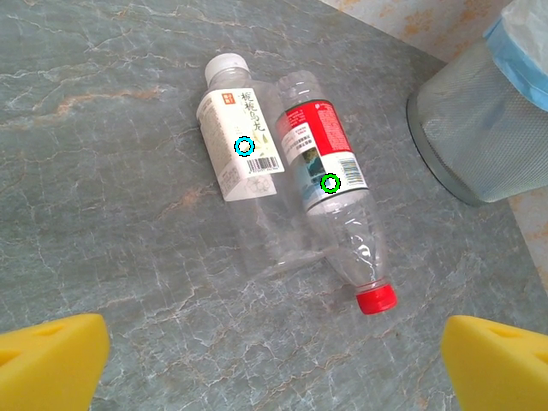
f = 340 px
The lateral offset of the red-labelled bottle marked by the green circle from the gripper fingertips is 1.8 inches to the right.
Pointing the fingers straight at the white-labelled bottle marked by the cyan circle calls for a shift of 0.9 inches to the left and 0.0 inches up.
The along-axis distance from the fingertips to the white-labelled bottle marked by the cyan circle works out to 7.2 inches.
